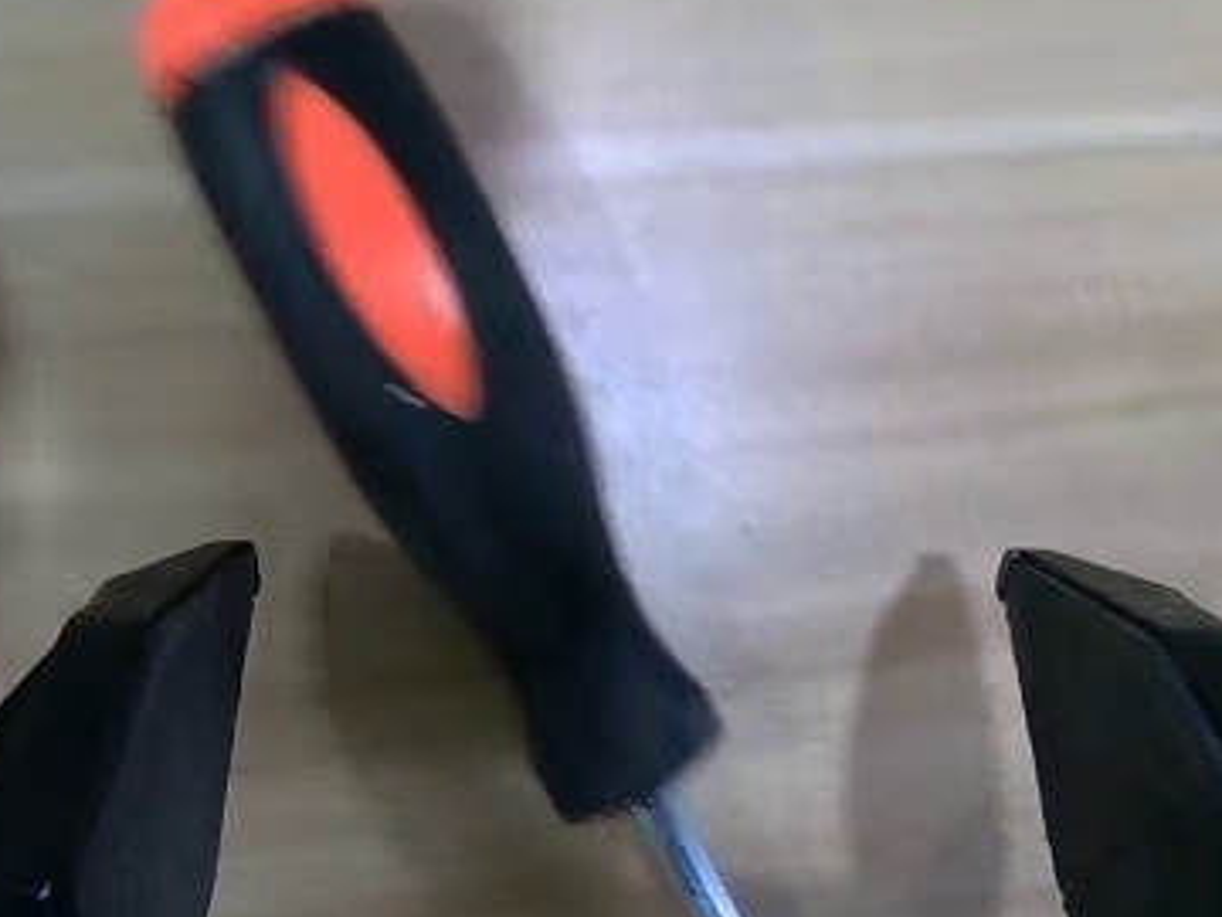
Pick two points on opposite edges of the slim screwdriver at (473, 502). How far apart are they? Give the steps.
True span ≈ 1.9 cm
Endpoints: (397, 542), (588, 445)
Span in the image = √((588 - 397)² + (542 - 445)²) = 214 px
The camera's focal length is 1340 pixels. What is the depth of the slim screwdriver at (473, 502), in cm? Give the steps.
Distance from the camera = focal length · true span / span in the image = 1340 · 1.9 / 214 = 11.9 cm
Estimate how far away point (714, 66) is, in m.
0.135
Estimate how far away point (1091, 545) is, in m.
0.137
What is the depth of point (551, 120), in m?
0.134
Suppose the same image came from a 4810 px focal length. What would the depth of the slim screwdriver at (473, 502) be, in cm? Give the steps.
Distance from the camera = focal length · true span / span in the image = 4810 · 1.9 / 214 = 42.7 cm
